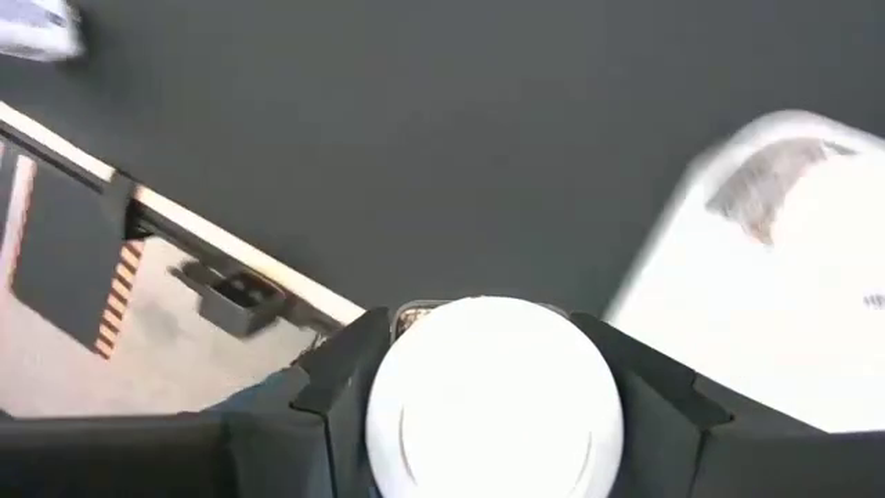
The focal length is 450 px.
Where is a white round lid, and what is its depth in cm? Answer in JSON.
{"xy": [492, 419], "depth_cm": 8.1}
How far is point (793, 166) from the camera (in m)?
0.223
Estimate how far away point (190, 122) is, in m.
0.357
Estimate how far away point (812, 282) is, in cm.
26.3
